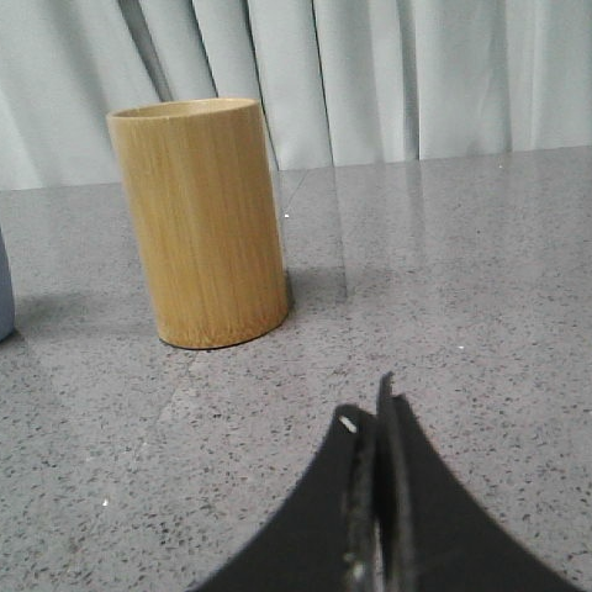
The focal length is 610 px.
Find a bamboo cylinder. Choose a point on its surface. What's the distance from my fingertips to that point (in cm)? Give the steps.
Where the fingertips would meet: pixel (377, 448), depth ≈ 11.7 cm
Bamboo cylinder: pixel (191, 159), depth ≈ 30.8 cm
Ahead = object depth − fingertip depth = 30.8 − 11.7 = 19.1 cm
Right of the fingertips ≈ -8.9 cm
Down from the fingertips ≈ -9.4 cm
Total distance = √(ahead² + right² + down²) = √(19.1² + (-8.9)² + (-9.4)²) = 23.1 cm
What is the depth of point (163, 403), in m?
0.303
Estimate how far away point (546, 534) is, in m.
0.207
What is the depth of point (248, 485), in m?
0.244
